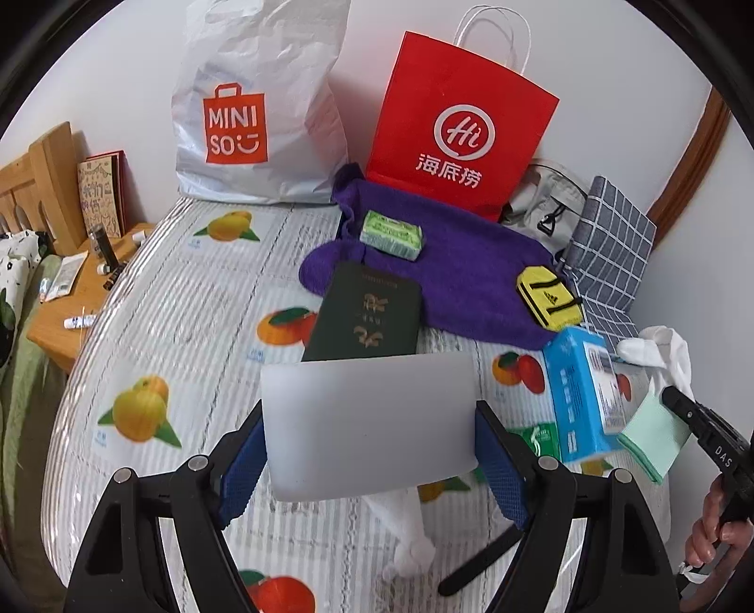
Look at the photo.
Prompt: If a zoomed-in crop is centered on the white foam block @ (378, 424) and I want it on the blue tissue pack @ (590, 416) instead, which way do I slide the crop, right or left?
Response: Right

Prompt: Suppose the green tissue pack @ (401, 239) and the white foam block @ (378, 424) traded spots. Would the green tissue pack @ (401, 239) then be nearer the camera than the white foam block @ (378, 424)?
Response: Yes

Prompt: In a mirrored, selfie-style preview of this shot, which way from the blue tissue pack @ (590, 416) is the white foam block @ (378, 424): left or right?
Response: Right

